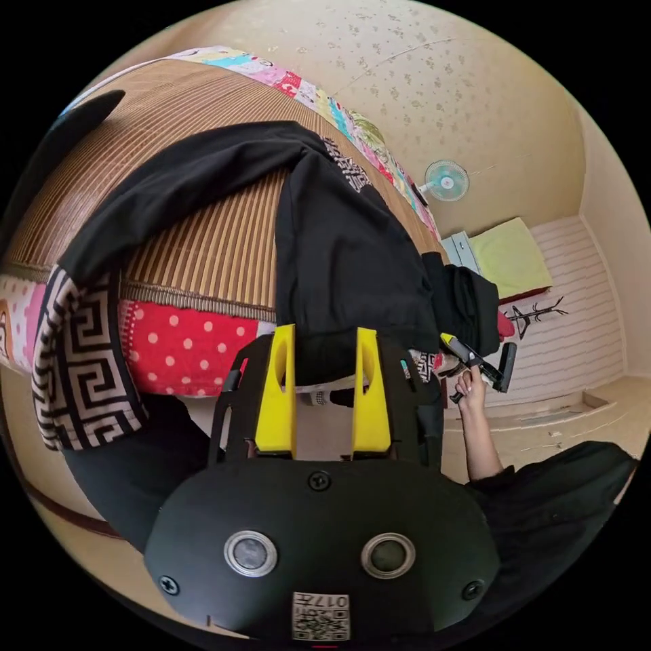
- point (388, 201) depth estimate: 2.6 ft.
- point (432, 234) depth from viewpoint: 4.6 ft.
- deeper of point (446, 195) and point (479, 249): Point (479, 249).
- depth of point (196, 261): 0.6 ft.
- point (476, 264) observed depth: 7.5 ft.
- lens-to-point (240, 280) distance: 0.7 ft.
